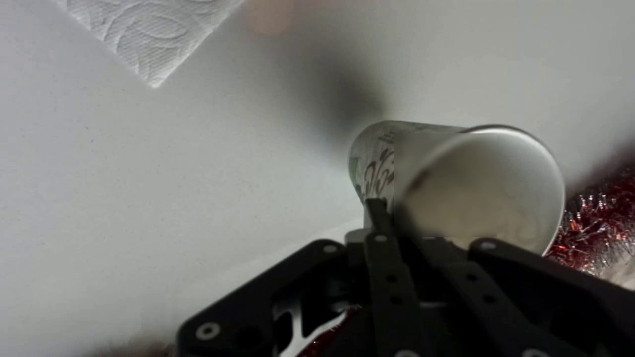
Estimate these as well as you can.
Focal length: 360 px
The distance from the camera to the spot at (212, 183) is 9.5 inches.
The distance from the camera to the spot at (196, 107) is 8.6 inches.
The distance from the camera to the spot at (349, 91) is 9.9 inches.
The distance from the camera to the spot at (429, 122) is 11.3 inches.
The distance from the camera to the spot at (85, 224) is 8.7 inches.
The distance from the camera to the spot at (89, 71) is 7.5 inches.
